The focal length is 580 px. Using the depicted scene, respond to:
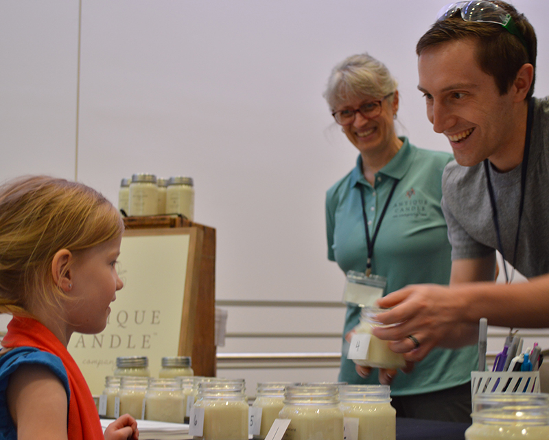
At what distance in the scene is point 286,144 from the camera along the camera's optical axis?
4078mm

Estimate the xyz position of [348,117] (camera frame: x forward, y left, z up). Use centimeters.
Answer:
(223, -29, 39)

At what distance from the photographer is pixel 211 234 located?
2.23 m

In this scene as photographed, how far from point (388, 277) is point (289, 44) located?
2.56 metres

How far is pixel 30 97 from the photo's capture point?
380 centimetres

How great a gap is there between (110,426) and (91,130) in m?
3.00

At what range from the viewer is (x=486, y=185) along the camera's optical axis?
1.52 meters

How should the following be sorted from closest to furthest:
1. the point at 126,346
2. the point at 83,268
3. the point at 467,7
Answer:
the point at 83,268, the point at 467,7, the point at 126,346

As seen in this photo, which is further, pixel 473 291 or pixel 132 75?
pixel 132 75

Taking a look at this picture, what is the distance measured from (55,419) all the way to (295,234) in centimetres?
318

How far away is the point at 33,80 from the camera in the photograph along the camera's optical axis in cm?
382

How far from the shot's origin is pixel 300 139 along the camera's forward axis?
4.10 meters

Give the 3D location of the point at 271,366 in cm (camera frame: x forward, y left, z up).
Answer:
(383, 2, -97)

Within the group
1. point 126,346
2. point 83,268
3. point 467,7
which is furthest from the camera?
point 126,346

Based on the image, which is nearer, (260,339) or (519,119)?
(519,119)

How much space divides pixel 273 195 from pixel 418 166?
1.89 metres

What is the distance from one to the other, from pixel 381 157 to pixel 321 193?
1852 mm

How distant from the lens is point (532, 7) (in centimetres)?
462

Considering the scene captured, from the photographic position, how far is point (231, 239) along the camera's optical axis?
391cm

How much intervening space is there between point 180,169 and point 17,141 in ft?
3.48

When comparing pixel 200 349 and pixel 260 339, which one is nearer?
pixel 200 349

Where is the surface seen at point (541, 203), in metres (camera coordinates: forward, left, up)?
(1.39, -0.64, 0.04)

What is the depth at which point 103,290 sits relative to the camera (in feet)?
3.43
